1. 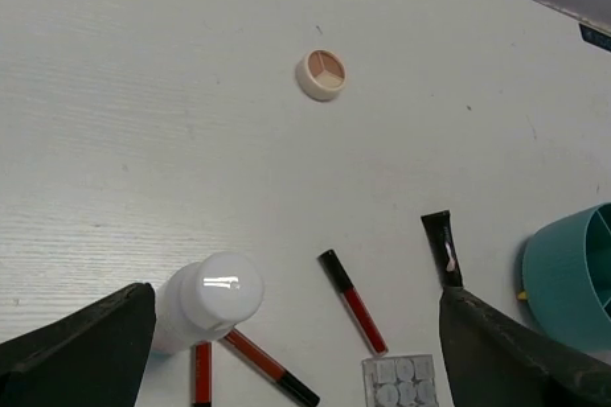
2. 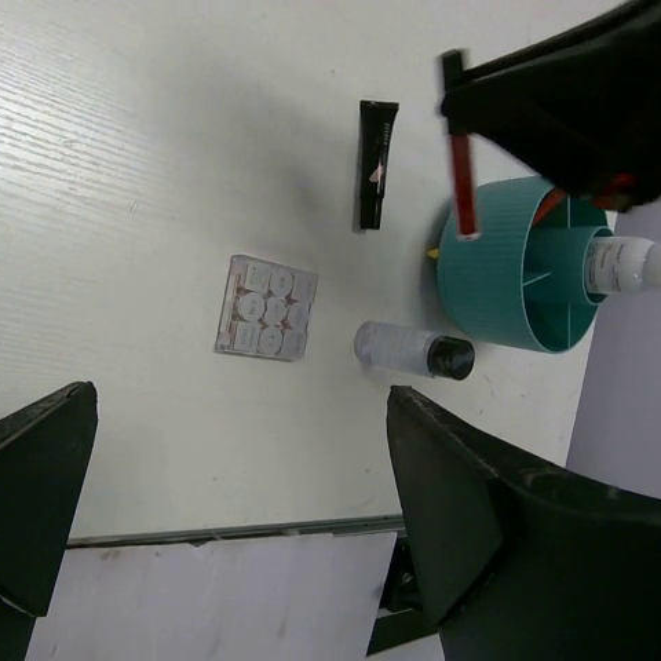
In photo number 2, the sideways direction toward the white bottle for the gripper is right.
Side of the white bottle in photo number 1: left.
